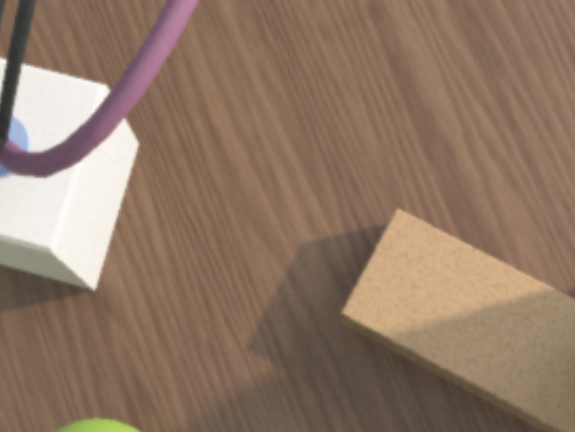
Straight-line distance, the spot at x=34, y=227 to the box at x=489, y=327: 20 cm.
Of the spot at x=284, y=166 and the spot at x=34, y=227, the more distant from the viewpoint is the spot at x=284, y=166.
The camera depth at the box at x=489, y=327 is 66 cm.
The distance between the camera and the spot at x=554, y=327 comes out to 66 cm.
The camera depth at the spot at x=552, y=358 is 66 cm.
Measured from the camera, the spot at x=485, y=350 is 66 cm away.
